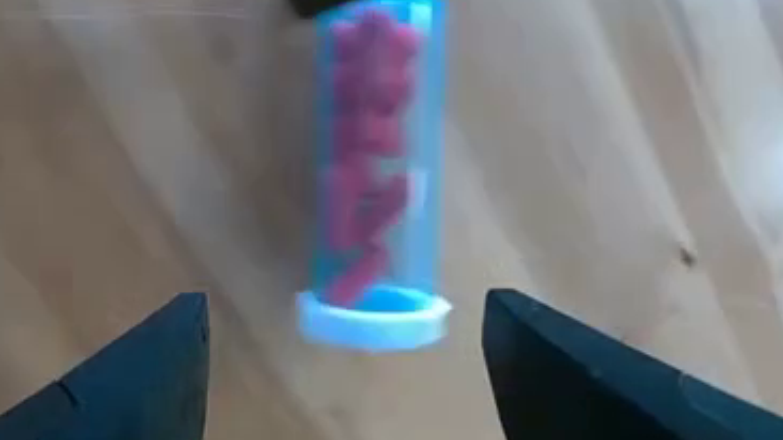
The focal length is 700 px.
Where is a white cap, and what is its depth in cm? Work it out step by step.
Position in the image: (398, 325)
Edge pixels: (300, 318), (443, 318)
Size in pixels = 443 - 300 = 143 px
Real size ≈ 2.7 cm
Depth = focal length · real size / size in pixels = 700 · 2.7 / 143 = 13.2 cm
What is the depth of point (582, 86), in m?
0.152
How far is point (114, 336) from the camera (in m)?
0.128
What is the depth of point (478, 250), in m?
0.149
